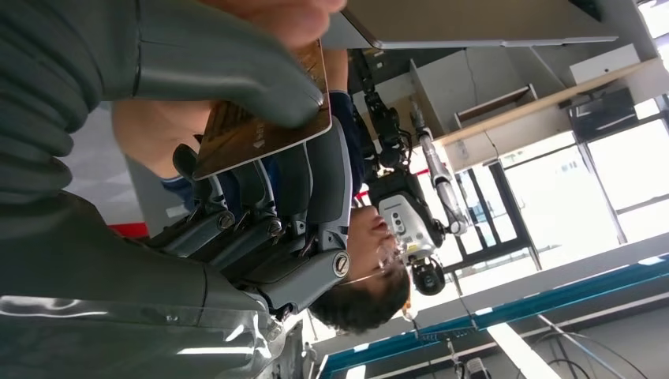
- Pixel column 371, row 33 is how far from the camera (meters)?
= 0.216
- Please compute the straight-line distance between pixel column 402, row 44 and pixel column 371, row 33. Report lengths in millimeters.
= 22
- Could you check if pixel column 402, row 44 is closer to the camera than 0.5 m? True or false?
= true
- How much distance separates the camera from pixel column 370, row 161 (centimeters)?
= 216.9
